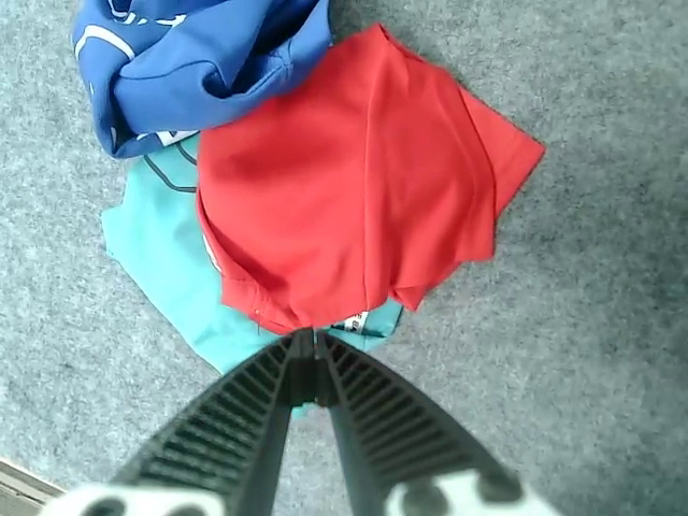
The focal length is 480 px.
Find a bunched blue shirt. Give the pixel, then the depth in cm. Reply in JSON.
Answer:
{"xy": [205, 65], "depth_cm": 17.1}

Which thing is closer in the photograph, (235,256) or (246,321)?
(235,256)

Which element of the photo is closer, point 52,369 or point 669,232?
point 669,232

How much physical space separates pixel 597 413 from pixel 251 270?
19.0 cm

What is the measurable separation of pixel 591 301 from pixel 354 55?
173mm

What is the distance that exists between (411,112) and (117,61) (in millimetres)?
134

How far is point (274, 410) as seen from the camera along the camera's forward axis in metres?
0.10

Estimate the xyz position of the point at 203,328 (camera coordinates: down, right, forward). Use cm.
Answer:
(3.7, -7.4, 25.9)

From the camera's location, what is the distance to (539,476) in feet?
0.83

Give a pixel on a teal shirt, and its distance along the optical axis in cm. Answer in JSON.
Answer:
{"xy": [162, 259], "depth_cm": 25.7}

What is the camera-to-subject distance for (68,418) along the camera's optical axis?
0.32 m

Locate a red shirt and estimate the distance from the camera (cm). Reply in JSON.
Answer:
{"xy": [355, 183], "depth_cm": 21.2}

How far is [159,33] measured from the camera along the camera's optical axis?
0.22 metres

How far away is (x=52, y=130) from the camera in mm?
322

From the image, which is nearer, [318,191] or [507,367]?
[318,191]

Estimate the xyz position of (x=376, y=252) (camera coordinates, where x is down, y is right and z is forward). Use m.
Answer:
(-0.003, 0.015, 0.214)

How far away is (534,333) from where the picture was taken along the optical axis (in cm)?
25.7

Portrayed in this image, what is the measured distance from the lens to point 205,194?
8.71 inches

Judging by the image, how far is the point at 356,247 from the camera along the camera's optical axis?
0.21 metres

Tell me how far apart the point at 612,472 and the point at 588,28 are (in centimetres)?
23.0
